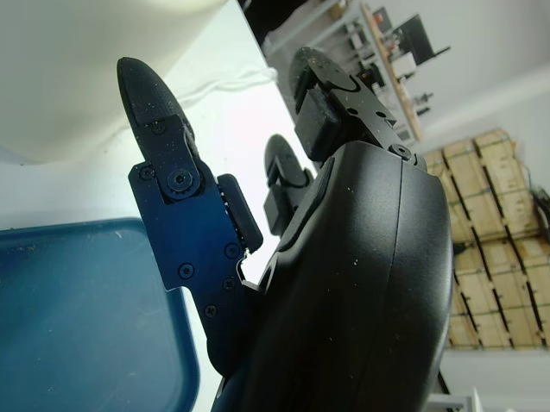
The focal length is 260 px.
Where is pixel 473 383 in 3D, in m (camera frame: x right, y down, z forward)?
(1.916, 1.721, 2.524)

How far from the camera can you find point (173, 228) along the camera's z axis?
0.073 m

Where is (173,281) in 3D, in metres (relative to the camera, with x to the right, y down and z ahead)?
(-0.028, 0.021, 0.071)

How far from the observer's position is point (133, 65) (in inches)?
3.20

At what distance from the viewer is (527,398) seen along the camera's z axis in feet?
7.436

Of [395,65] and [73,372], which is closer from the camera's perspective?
[73,372]

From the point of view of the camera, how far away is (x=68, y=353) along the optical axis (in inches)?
6.10

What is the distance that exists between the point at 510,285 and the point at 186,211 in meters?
2.894

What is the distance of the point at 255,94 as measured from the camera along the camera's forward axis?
0.423 metres

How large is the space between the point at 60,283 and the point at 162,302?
7.3 centimetres

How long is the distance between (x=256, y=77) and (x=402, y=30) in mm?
2532

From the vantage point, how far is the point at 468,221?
2.226 meters

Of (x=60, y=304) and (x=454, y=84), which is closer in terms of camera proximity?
(x=60, y=304)

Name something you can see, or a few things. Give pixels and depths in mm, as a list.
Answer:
- stacked boxes [496,259]: 2146 mm

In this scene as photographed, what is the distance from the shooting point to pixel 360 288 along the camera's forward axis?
0.191 ft

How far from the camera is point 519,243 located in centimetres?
205.8

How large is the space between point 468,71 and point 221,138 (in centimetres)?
281.9

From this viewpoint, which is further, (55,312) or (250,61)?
(250,61)
